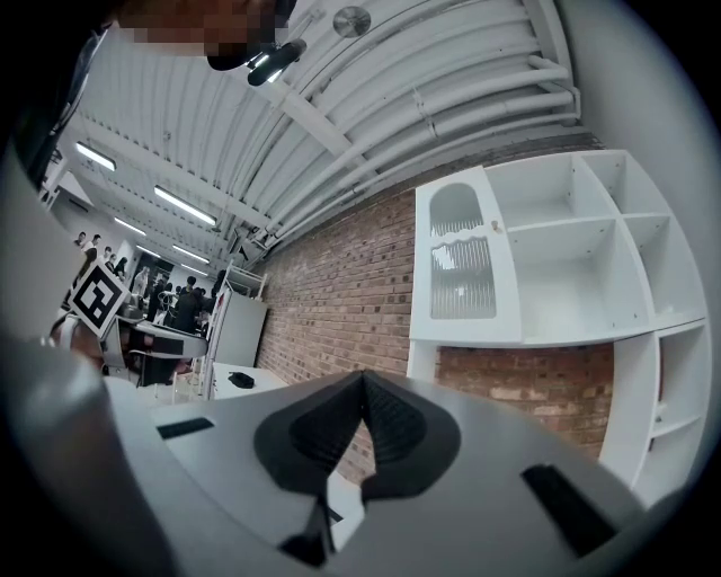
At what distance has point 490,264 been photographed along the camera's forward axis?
40.8cm

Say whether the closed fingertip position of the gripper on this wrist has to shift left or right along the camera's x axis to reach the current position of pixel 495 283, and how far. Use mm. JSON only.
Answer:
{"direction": "right", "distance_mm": 358}

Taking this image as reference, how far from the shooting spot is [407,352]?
809 mm

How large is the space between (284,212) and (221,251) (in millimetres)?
3577

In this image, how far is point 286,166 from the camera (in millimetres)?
1650

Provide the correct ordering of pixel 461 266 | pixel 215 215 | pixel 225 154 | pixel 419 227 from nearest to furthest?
1. pixel 461 266
2. pixel 419 227
3. pixel 225 154
4. pixel 215 215

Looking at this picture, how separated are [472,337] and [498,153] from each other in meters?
1.318

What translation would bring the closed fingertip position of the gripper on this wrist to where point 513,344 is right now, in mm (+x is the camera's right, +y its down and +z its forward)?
(373, 85, 217)

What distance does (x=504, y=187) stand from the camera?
54.3cm

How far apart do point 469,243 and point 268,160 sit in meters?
2.287

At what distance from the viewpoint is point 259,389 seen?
104.9cm

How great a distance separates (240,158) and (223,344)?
7.536ft

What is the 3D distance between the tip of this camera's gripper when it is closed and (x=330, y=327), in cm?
119.5

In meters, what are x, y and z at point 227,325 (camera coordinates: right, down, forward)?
(-1.630, 0.447, 1.691)

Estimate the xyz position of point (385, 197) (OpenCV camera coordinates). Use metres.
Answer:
(0.201, -0.798, 1.394)

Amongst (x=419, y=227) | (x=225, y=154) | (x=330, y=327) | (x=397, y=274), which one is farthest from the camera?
(x=225, y=154)

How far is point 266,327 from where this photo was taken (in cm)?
210.7

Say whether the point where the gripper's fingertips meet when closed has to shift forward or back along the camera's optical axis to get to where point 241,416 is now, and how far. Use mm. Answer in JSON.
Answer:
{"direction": "back", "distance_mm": 58}

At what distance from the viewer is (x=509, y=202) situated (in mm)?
590

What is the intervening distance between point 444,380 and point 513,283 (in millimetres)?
514

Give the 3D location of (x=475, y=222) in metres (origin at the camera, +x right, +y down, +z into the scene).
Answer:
(0.364, -0.211, 0.470)

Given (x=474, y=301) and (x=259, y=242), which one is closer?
(x=474, y=301)

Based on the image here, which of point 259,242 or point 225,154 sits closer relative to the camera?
point 225,154

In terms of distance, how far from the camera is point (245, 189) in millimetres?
2041

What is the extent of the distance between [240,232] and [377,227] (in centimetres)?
296.1

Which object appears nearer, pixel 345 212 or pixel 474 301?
pixel 474 301

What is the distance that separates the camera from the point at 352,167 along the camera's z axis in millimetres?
1410
